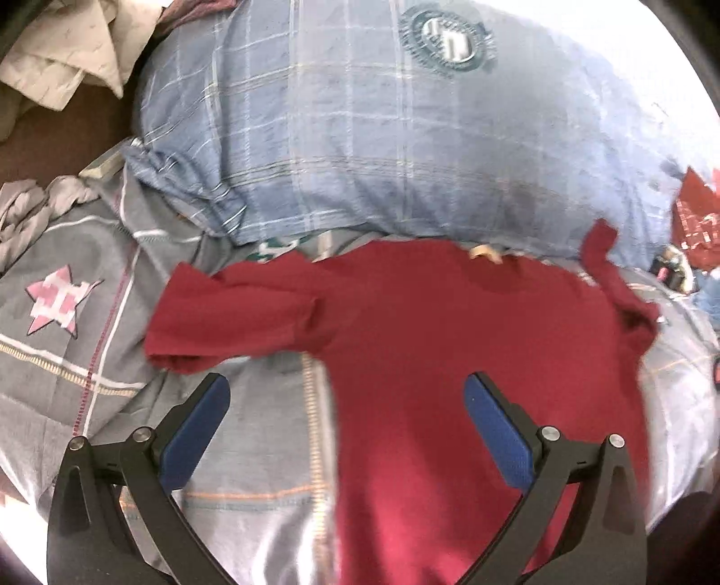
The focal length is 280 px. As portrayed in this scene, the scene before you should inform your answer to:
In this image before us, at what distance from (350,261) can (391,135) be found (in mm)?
188

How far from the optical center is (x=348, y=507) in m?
0.148

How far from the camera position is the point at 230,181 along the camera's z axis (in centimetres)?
36.5

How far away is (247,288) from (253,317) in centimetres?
4.3

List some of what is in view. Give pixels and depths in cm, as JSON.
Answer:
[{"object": "red shirt", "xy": [450, 342], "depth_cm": 24.0}, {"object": "bed", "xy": [270, 432], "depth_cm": 19.3}, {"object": "pillow", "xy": [360, 135], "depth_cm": 33.6}]

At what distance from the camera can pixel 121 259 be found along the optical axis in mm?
235

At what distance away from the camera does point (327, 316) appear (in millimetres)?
254

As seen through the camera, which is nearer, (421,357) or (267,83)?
(421,357)

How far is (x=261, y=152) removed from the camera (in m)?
0.350

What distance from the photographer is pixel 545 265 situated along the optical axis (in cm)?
33.6

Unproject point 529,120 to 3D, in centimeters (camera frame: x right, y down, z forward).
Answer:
(28.7, -27.4, 30.3)

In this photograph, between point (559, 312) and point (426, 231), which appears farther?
point (426, 231)

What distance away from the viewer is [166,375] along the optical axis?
0.727ft

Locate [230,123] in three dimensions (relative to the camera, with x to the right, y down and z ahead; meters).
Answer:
(-0.178, -0.257, 0.335)

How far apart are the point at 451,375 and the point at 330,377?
0.103 metres

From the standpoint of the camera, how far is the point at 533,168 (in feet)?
1.093

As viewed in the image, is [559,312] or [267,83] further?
[267,83]

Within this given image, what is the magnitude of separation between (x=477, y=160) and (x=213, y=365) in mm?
426
